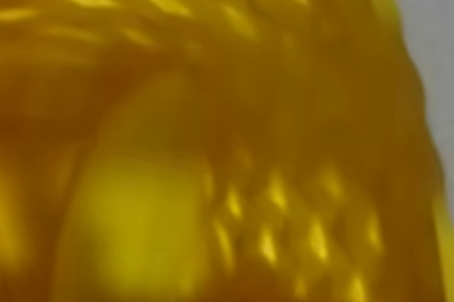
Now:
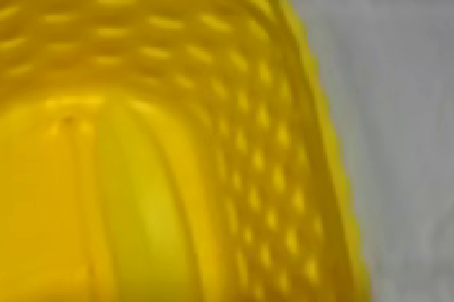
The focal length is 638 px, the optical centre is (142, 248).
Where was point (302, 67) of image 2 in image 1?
[398, 98]
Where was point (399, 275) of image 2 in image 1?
hidden
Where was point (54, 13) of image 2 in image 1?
out of view
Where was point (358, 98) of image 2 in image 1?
hidden
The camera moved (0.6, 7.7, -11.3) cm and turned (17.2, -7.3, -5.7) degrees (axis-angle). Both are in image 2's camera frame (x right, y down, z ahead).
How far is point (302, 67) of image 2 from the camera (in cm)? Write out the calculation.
Same point in image 1: (398, 98)
Lens distortion: too large to triangulate
Depth ≈ 22.2 cm
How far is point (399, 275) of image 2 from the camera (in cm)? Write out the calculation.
Same point in image 1: hidden, so can't triangulate
Depth ≈ 30.7 cm
